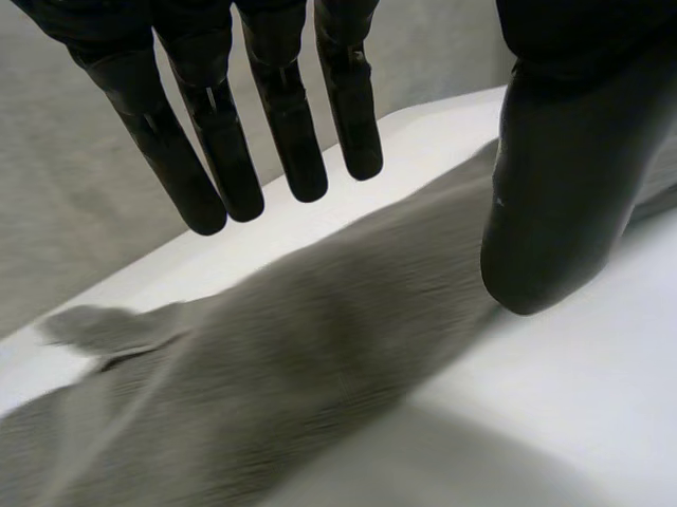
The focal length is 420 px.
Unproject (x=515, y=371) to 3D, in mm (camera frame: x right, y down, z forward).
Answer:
(85, 55, 199)

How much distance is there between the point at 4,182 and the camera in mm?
514

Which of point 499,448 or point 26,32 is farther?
point 26,32

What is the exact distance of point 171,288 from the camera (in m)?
0.44

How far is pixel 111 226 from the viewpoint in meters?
0.59

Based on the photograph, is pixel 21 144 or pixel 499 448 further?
pixel 21 144

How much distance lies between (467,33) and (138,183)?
2.818 feet

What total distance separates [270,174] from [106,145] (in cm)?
25.8

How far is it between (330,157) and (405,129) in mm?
136

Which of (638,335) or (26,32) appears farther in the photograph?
(26,32)

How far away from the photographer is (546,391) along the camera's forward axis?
18.5 cm

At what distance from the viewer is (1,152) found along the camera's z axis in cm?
50.8

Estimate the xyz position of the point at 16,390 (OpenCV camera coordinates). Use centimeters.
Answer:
(-28.5, 11.8, 36.3)

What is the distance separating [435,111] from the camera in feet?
2.30

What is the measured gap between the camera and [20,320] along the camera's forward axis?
0.54m

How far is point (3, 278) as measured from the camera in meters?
0.52

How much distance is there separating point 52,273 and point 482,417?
584mm
